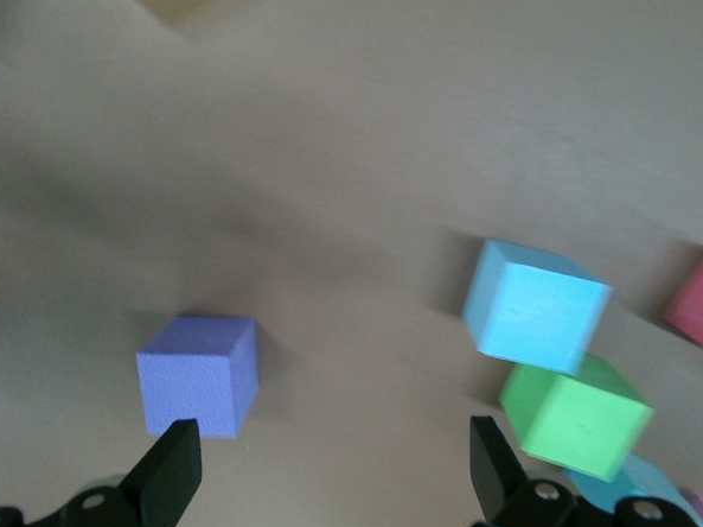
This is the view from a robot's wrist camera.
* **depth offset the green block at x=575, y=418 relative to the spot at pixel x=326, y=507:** -10.4 cm
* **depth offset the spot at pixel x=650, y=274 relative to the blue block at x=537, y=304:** 5.0 cm
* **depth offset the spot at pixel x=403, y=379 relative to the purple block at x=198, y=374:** 6.0 cm
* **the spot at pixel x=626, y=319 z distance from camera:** 33.0 cm
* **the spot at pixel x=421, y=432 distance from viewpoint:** 36.8 cm
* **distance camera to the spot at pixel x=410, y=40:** 28.5 cm
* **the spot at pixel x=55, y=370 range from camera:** 37.1 cm
